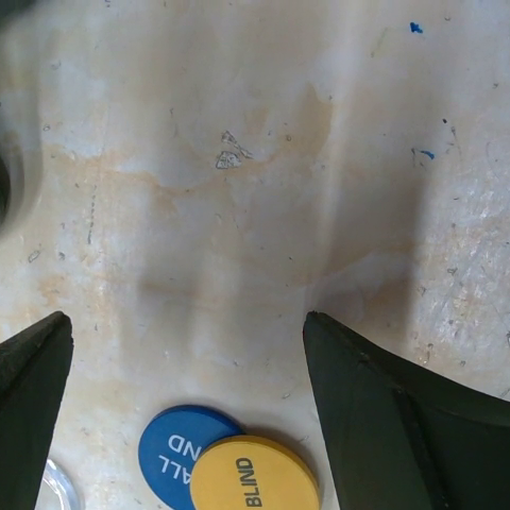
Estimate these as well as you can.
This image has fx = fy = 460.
Operator: Fingertips to the blue disc at pixel [188, 427], what's the distance?
(1) 0.021 m (2) 0.013 m (3) 0.032 m (4) 0.050 m
Robot: 4
Operator: Does aligning the hand with the yellow disc at pixel [251, 475] involve moving right?
(1) No (2) Yes
Robot: 2
Operator: Give me the range from the camera to the yellow disc at pixel [251, 475].
(1) 0.018 m (2) 0.079 m (3) 0.038 m (4) 0.165 m
Robot: 4
